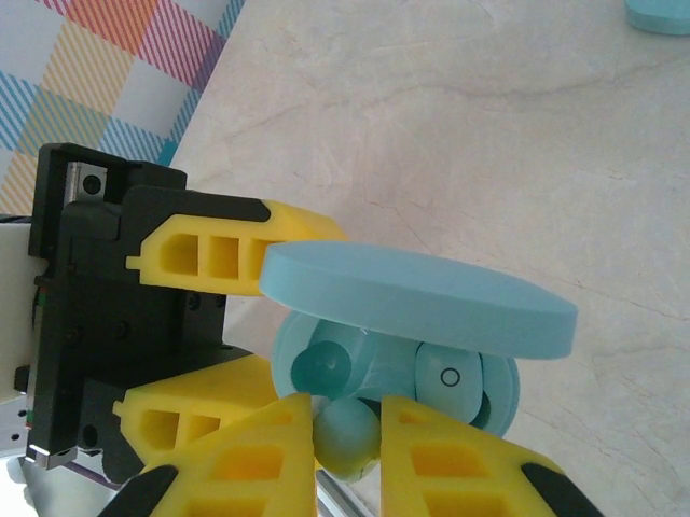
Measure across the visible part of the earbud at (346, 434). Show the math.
Real size: about 1.6 cm
Edges: (344, 399), (349, 480)
Apparent size = sqrt((349 - 344)^2 + (480 - 399)^2) = 81 px
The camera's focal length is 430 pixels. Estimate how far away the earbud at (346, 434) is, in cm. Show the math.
Distance from the camera = focal length * real size / apparent size = 430 * 1.6 / 81 = 8.5 cm
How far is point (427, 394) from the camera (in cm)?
9.6
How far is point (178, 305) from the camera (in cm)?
15.0
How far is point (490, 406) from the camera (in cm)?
9.8
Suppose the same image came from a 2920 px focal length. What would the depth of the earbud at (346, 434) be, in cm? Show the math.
Distance from the camera = focal length * real size / apparent size = 2920 * 1.6 / 81 = 57.7 cm
